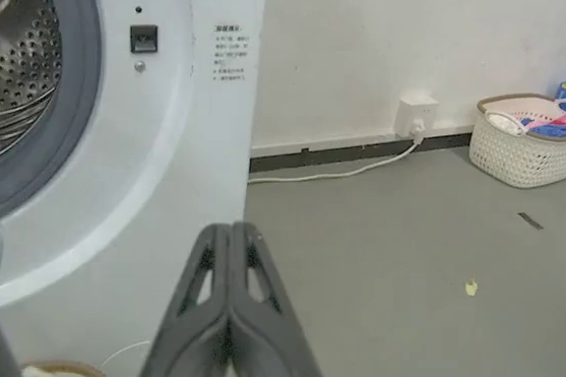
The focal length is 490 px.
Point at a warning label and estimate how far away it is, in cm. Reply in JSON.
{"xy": [231, 40], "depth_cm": 39.4}
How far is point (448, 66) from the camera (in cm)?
118.4
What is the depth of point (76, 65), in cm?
38.1
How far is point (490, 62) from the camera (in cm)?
122.4
